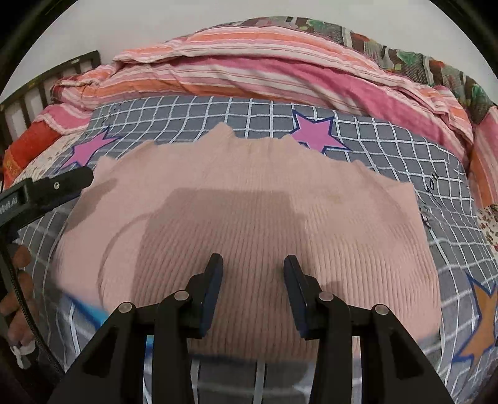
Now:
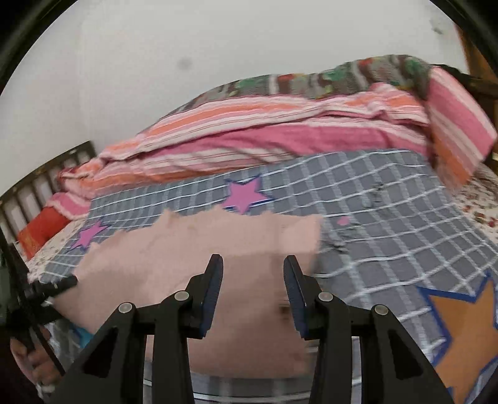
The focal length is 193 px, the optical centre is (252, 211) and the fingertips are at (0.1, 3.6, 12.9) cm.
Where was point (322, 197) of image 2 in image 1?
[393, 165]
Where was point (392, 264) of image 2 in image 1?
[453, 249]
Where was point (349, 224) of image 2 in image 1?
[420, 201]
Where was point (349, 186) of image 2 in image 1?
[413, 164]
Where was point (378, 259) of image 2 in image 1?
[448, 241]
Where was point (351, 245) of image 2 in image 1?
[431, 222]
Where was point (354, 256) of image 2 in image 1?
[435, 233]
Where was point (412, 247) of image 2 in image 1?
[460, 239]
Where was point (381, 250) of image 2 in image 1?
[446, 234]
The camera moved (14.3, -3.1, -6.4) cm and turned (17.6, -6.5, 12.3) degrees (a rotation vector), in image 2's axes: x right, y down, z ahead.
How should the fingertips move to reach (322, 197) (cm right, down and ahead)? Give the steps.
Match in image 1: (393, 165)
Lens distortion: too large to triangulate
Estimated depth ≈ 32.1 cm
Right of the camera ≈ 12.3 cm
Down from the camera ≈ -2.6 cm
Offset = (right, down, depth) − fingertips = (12.3, -2.6, 32.1) − (0.1, 3.6, 12.9) = (12.2, -6.2, 19.2) cm
Between the fingers? no
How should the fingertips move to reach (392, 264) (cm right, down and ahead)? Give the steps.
Match in image 1: (453, 249)
Lens distortion: too large to triangulate
Estimated depth ≈ 16.4 cm
Right of the camera ≈ 15.3 cm
Down from the camera ≈ 5.7 cm
Offset = (right, down, depth) − fingertips = (15.3, 5.7, 16.4) − (0.1, 3.6, 12.9) = (15.2, 2.1, 3.5) cm
Between the fingers? no
